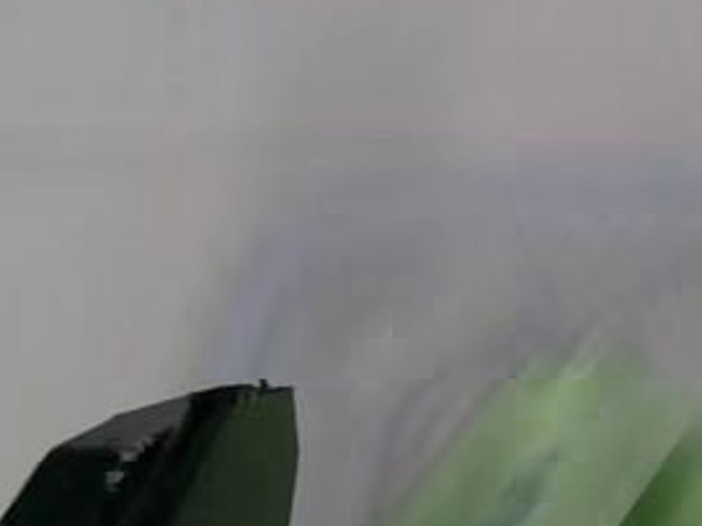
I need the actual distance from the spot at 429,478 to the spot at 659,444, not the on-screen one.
The actual distance between the spot at 429,478 and the spot at 659,444 is close to 5.0 cm.
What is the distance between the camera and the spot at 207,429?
The distance between the lens and the spot at 207,429 is 8.0 cm.
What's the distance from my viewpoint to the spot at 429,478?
The spot at 429,478 appears at a camera distance of 21.3 cm.
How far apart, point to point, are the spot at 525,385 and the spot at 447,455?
The distance separating the spot at 525,385 and the spot at 447,455 is roughly 2.2 cm.
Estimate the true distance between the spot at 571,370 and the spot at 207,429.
The spot at 207,429 lies at a distance from the spot at 571,370 of about 14.5 cm.
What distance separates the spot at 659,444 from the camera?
The scene depth at the spot at 659,444 is 19.2 cm.
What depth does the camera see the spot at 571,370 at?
The spot at 571,370 lies at roughly 21.3 cm from the camera.
